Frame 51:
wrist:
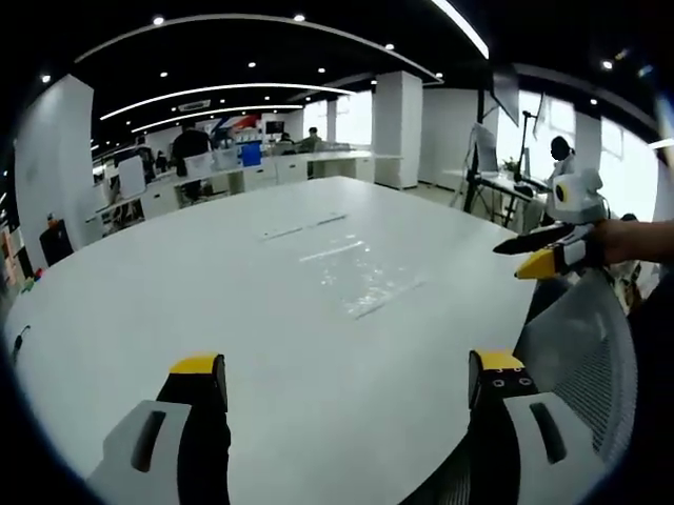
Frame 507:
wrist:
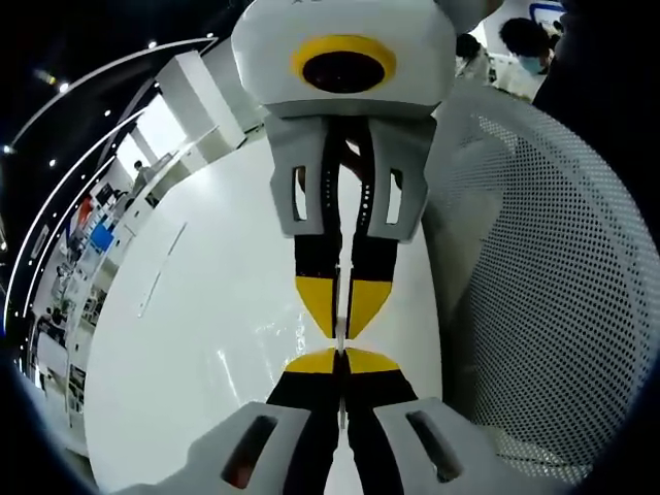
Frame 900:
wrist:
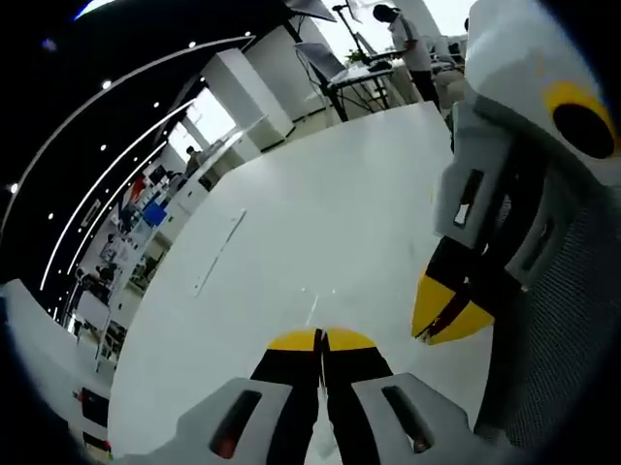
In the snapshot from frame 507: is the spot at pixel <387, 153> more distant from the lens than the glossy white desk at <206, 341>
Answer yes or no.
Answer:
no
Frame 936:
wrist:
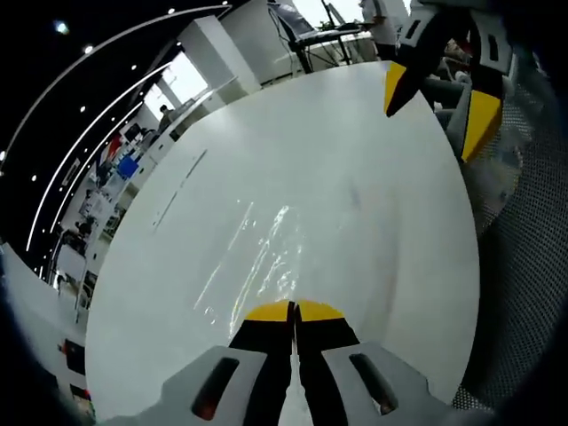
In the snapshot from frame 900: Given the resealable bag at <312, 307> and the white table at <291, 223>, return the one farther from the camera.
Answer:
the white table
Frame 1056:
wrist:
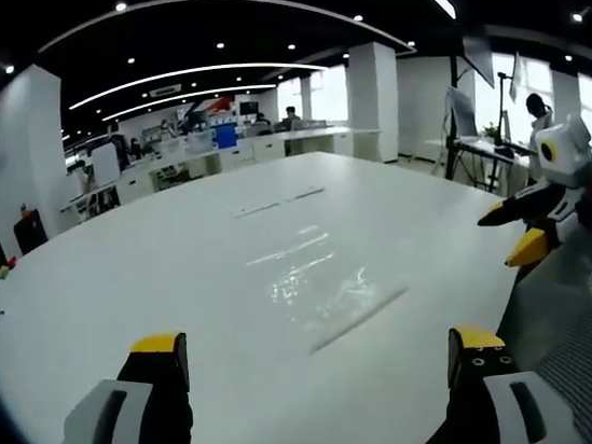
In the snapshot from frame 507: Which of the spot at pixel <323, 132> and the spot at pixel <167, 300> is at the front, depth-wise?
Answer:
the spot at pixel <323, 132>
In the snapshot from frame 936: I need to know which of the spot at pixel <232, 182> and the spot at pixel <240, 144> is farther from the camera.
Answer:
the spot at pixel <240, 144>
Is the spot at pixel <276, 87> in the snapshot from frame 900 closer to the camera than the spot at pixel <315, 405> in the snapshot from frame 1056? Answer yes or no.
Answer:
no
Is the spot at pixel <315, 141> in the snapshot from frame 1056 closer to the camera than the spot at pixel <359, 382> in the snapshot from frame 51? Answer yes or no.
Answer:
no
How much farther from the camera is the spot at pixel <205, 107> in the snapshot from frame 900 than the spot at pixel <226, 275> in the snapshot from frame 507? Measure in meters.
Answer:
4.07 meters
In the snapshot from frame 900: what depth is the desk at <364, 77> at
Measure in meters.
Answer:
0.61 meters
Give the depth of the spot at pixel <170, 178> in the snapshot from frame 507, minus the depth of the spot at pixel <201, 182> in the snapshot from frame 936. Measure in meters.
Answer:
2.11 meters
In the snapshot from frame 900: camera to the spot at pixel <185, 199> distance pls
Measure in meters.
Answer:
2.12 meters
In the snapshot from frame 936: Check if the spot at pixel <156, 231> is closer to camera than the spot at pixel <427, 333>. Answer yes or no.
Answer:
no
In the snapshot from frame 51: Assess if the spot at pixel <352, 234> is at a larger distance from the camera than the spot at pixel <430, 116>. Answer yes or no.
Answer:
no
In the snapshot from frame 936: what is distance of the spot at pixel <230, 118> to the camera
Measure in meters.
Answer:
0.62 meters
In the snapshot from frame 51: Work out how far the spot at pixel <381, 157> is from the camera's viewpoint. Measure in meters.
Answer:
3.78 meters
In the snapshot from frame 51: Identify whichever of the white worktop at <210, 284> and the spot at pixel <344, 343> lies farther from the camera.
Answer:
the white worktop at <210, 284>
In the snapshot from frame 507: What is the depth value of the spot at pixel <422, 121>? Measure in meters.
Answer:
0.09 meters
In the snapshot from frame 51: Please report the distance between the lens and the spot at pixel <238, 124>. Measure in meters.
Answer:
5.49 meters
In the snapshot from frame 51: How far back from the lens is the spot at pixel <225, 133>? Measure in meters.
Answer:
4.70 meters
